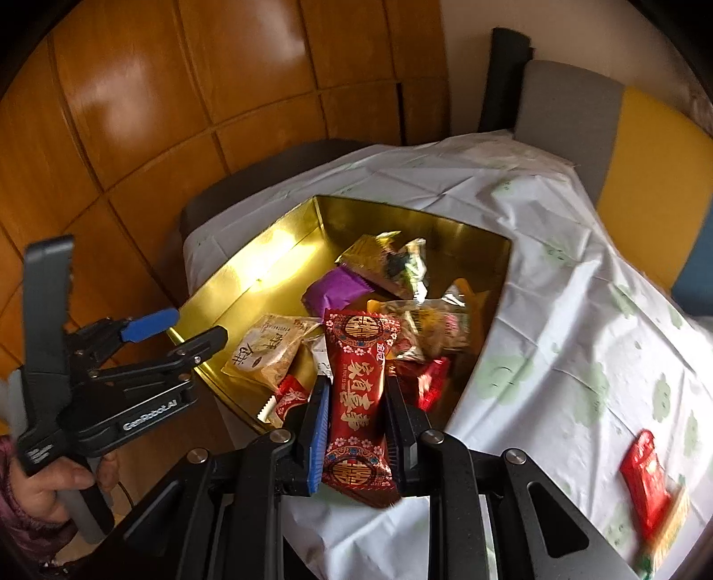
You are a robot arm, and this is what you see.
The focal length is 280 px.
Input: Give me the depth of the spot at (411, 314). Roughly is fine.
Output: 22 cm
Input: Which is more close to camera, the spot at (272, 249) or the red-and-gold snack packet near (358, 379)?
Output: the red-and-gold snack packet near (358, 379)
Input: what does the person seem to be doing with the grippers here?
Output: they seem to be moving wrapped snacks into or out of a container.
Input: Tell me if the spot at (263, 337) is beyond 15 cm from the camera. Write 1 for yes and 0 for no.
Output: 1
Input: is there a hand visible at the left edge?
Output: yes, at the lower left
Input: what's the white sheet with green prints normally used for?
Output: it's normally used to cover a surface and keep it clean.
